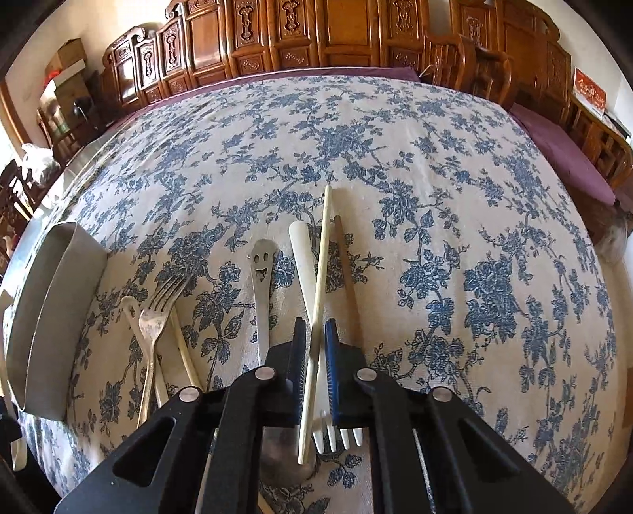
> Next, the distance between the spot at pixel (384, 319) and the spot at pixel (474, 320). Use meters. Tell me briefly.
About 0.063 metres, straight-line.
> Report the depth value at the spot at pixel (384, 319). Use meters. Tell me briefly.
Looks like 0.139 metres.
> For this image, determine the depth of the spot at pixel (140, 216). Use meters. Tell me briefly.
0.218 metres from the camera.
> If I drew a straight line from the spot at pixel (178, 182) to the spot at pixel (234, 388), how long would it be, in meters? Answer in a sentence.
I'd say 0.249 metres.
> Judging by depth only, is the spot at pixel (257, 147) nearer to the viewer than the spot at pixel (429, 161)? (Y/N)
N
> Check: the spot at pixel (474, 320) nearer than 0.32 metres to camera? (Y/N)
Y
